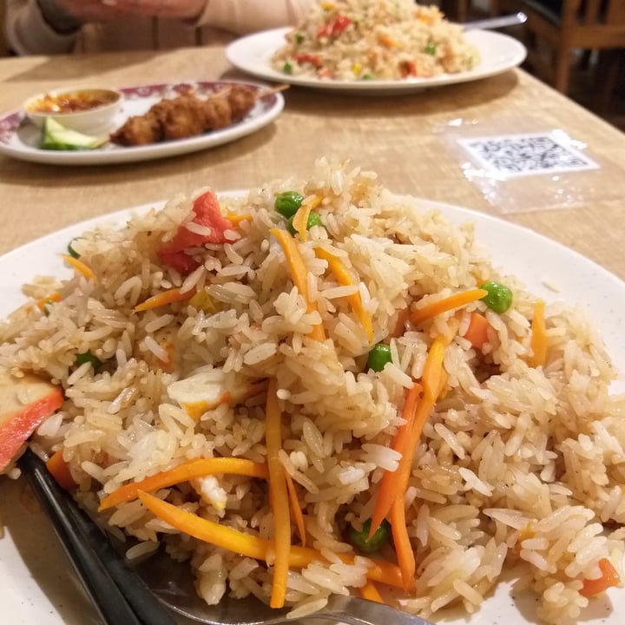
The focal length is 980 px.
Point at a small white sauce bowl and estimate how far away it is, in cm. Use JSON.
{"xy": [76, 108], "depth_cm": 74.3}
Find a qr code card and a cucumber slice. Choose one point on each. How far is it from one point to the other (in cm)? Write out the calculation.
Qr code card: at (527, 154), depth ≈ 71.3 cm
Cucumber slice: at (66, 137), depth ≈ 69.8 cm
Gap in the image plane ≈ 33.2 cm
Depth gap = 71.3 - 69.8 = 1.5 cm
Distance = √(gap in the image plane² + depth gap²) = √(33.2² + 1.5²) = 33.2 cm
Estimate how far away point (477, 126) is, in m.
0.77
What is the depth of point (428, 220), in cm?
49.2
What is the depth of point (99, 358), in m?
0.47
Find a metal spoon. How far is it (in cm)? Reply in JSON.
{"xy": [496, 22], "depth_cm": 90.5}
